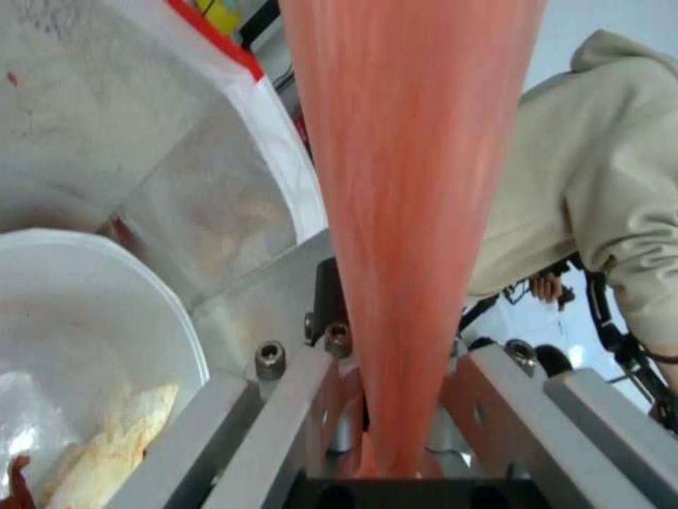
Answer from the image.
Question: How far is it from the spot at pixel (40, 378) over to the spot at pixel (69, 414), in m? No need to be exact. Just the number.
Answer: 0.03

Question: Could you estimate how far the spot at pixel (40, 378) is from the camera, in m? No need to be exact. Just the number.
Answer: 0.32

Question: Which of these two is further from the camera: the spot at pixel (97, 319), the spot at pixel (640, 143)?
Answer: spot at pixel (640, 143)

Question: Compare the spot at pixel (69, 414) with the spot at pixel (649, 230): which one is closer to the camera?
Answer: spot at pixel (69, 414)

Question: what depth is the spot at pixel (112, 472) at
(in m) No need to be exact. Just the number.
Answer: 0.30

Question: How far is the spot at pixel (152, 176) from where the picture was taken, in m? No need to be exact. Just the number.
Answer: 0.30

